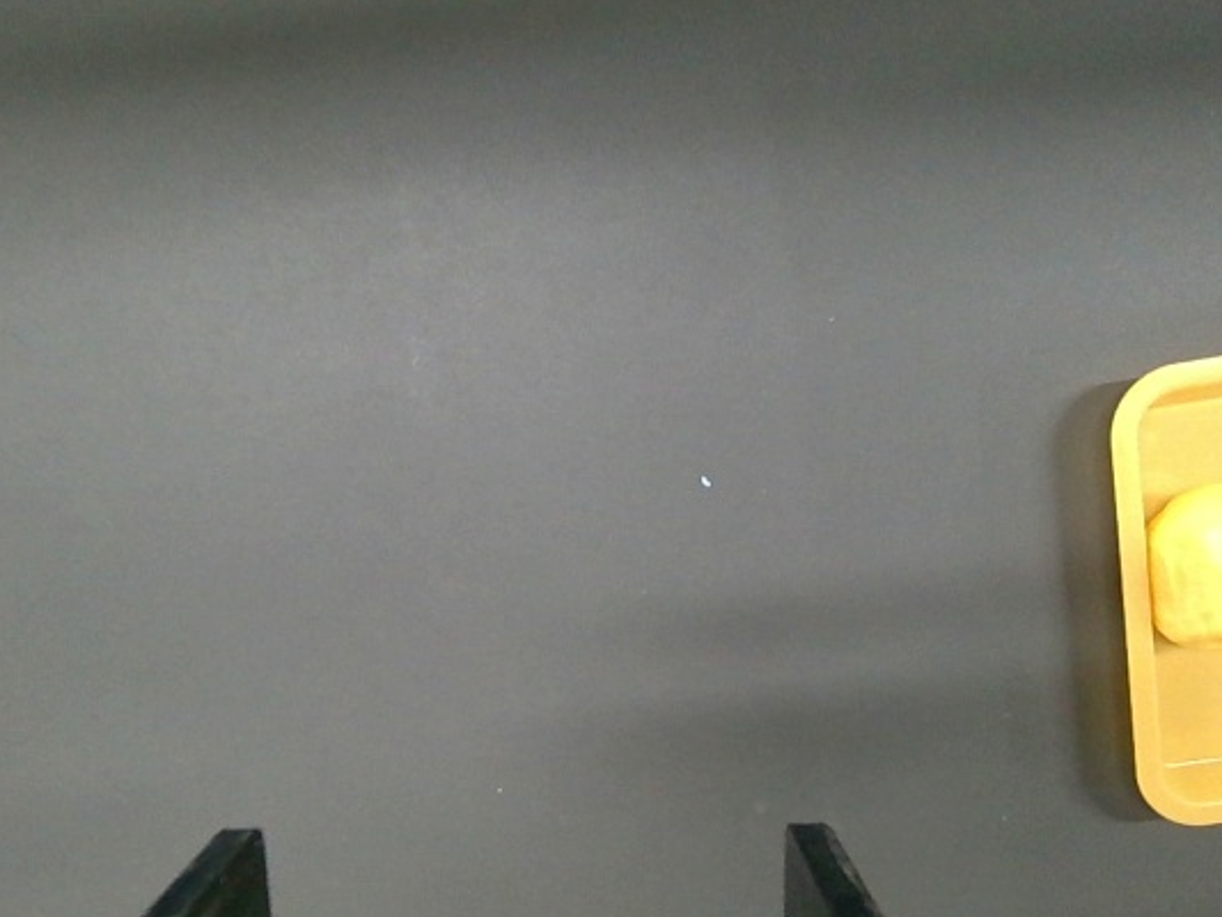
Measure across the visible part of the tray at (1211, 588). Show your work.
Actual span ≈ 26.2 cm
Endpoints: (1211, 358), (1211, 821)
Span in the image = 821 - 358 = 463 px
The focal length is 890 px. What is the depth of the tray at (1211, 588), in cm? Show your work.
Depth = focal length × actual span / span in the image = 890 × 26.2 / 463 = 50.4 cm
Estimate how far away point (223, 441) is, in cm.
51.9
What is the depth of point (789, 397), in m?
0.503
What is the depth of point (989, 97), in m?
0.478
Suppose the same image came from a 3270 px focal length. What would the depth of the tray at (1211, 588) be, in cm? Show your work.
Depth = focal length × actual span / span in the image = 3270 × 26.2 / 463 = 185.0 cm
